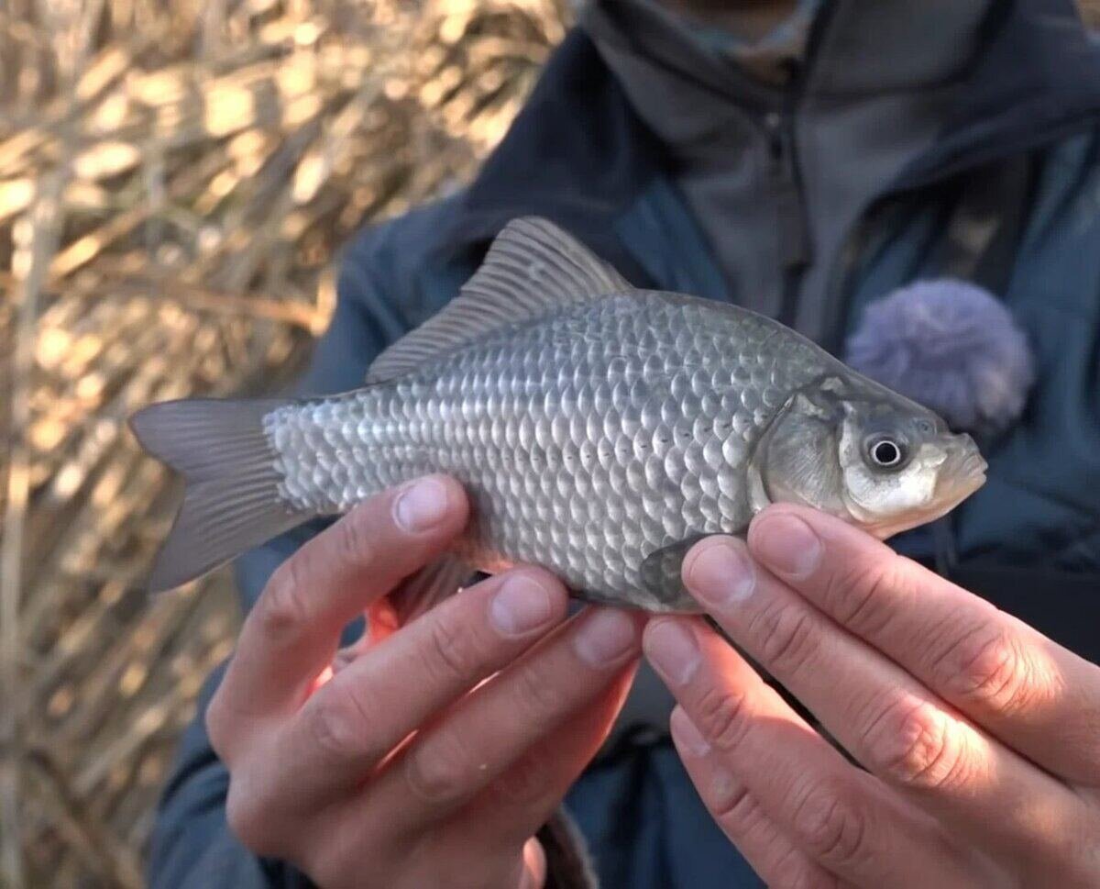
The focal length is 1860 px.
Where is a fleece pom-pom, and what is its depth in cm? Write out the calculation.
Pixel: (948, 353)
Endpoints: (864, 314), (1028, 391)
Span in the image = sqrt((1028 - 864)**2 + (391 - 314)**2) = 181 px
Actual span ~ 5.3 cm
Depth = focal length * actual span / span in the image = 1860 * 5.3 / 181 = 54.5 cm
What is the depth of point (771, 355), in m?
0.413
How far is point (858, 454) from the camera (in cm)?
40.6
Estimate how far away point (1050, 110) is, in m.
0.557
